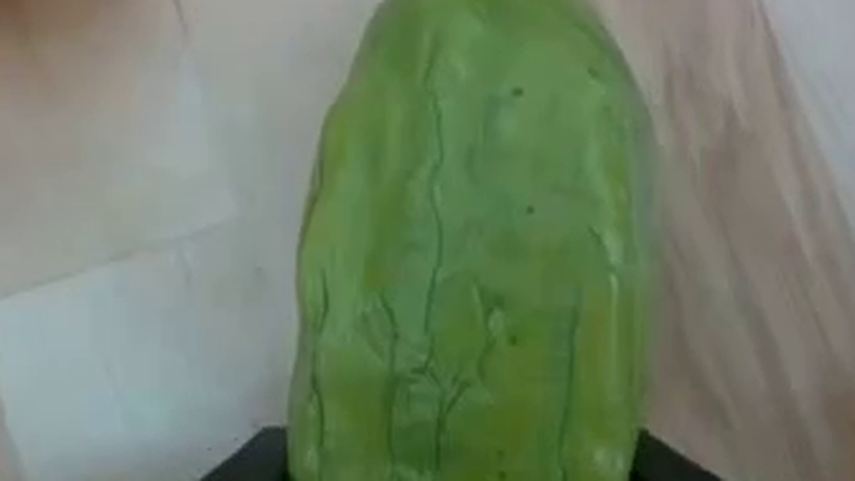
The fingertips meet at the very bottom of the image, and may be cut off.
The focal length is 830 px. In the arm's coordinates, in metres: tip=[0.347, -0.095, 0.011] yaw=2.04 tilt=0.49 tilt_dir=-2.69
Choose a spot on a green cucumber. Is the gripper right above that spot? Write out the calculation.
Green cucumber: at (469, 319)
Where the gripper would land: (447, 469)
Offset right in the picture ≈ 0.000 m
Offset up in the picture ≈ 0.016 m
Picture right, in the arm's axes = (cos(yaw), sin(yaw)) = (cos(2.04), sin(2.04)) = (-0.452, 0.892)
Picture up, in the arm's axes = (-sin(yaw), cos(yaw)) = (-0.892, -0.452)
Move = offset right × picture right + offset up × picture up = 0.000 × (-0.452, 0.892) + 0.016 × (-0.892, -0.452) = (-0.014, -0.007) m
New position = tip + move = (0.347, -0.095) + (-0.014, -0.007) = (0.333, -0.102) m
Distance to move = √((-0.014)² + (-0.007)²) = 0.016 m
Lined up (within 0.02 m)? 0.016 < 0.02, so yes
